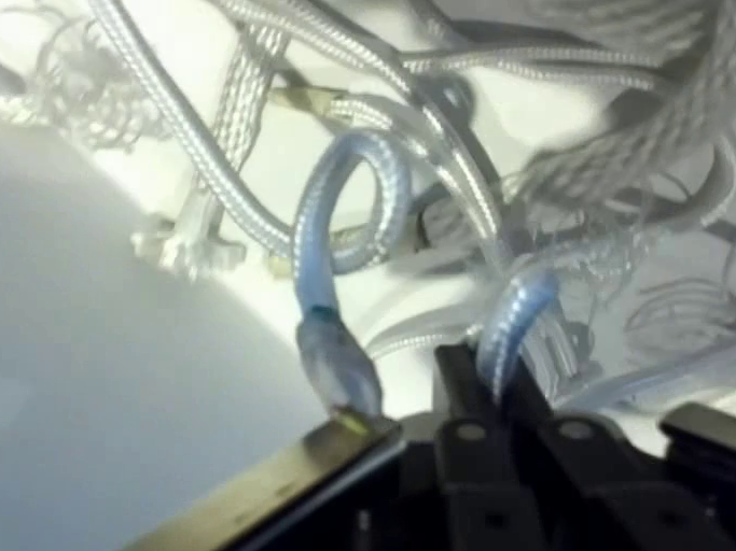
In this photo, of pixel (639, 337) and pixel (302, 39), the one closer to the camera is pixel (302, 39).
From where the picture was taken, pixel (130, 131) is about 29.0 cm away.
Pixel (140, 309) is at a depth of 29.0 cm.
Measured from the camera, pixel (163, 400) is 27.6 cm away.
